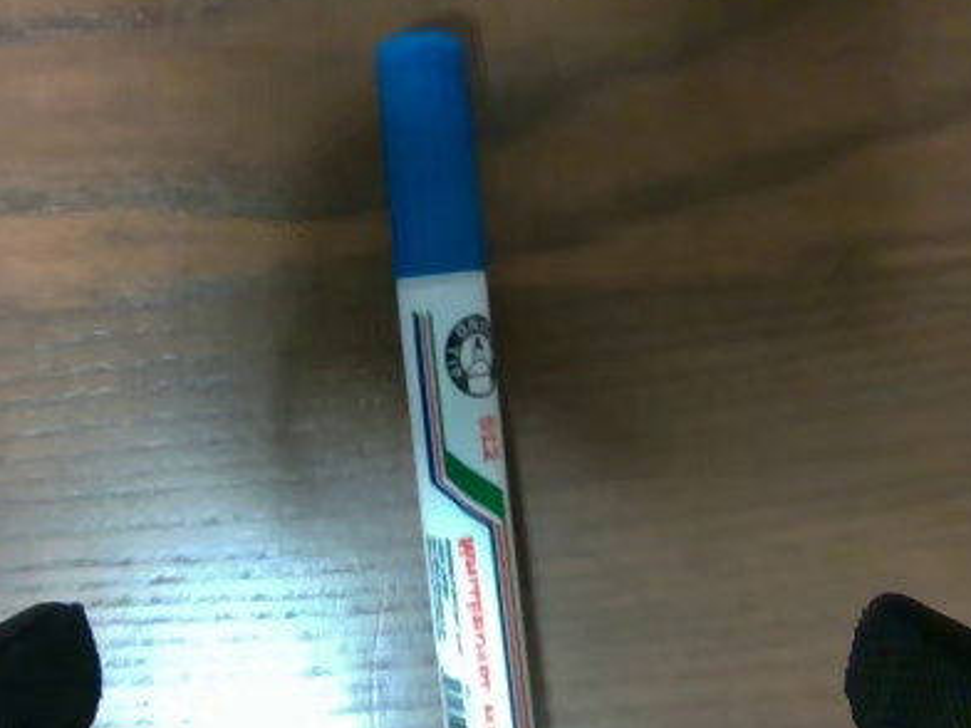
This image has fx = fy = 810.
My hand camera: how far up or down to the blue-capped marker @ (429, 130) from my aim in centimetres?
up: 5.2

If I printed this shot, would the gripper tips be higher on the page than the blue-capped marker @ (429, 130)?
no

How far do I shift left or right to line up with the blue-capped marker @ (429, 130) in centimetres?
left: 0.6

